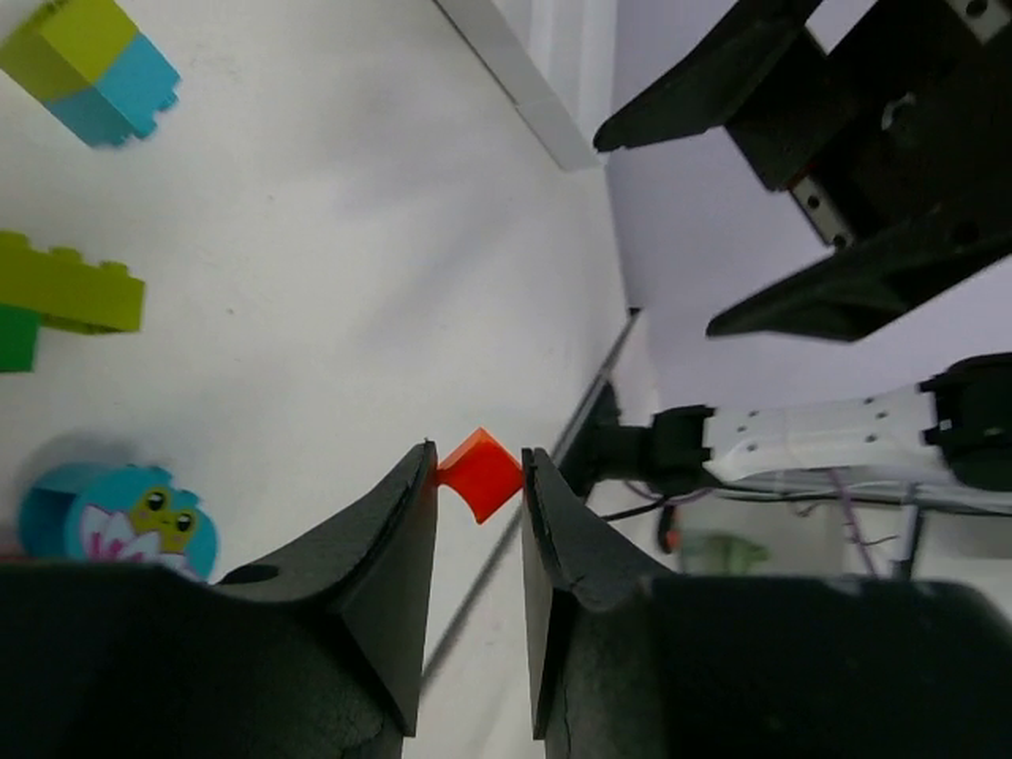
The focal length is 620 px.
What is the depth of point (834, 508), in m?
0.952
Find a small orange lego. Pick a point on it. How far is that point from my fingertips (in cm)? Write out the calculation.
Where the fingertips would meet: pixel (479, 457), depth ≈ 14.9 cm
Small orange lego: pixel (479, 470), depth ≈ 14.9 cm
Ahead = object depth - fingertip depth = 14.9 - 14.9 = 0.0 cm
Right of the fingertips ≈ 0.0 cm
Down from the fingertips ≈ 0.3 cm
Total distance = sqrt(ahead^2 + right^2 + down^2) = sqrt(0.0^2 + 0.0^2 + 0.3^2) = 0.3 cm
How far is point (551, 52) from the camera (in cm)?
60.9
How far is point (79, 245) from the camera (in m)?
0.230
